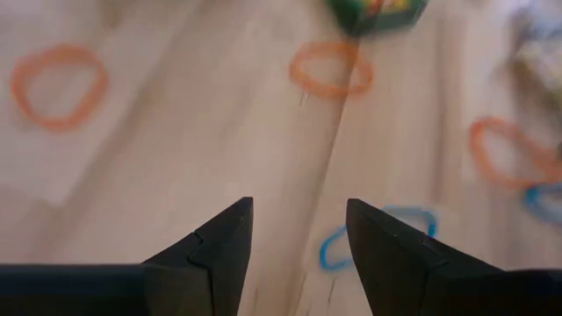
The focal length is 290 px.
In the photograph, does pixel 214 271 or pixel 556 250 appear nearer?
pixel 214 271

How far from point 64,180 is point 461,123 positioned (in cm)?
27.4

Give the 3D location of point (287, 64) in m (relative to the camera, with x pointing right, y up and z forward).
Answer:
(0.007, 0.074, 0.221)

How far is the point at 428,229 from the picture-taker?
0.18m

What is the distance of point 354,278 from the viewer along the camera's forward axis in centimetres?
16.1

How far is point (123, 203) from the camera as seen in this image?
16.3cm

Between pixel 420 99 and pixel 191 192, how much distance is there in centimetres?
18.4

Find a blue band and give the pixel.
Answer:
(432, 225)

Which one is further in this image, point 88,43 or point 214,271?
point 88,43

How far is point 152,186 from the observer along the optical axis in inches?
6.65

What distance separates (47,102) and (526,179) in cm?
33.4

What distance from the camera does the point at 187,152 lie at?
18.1 centimetres

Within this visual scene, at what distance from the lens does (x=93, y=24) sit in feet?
0.70

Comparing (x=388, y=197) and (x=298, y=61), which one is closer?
(x=388, y=197)

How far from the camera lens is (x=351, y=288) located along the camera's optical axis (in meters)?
0.16

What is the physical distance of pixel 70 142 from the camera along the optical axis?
0.17m

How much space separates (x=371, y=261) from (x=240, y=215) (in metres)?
0.04

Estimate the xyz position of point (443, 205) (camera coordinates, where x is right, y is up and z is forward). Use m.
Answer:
(0.108, -0.031, 0.187)
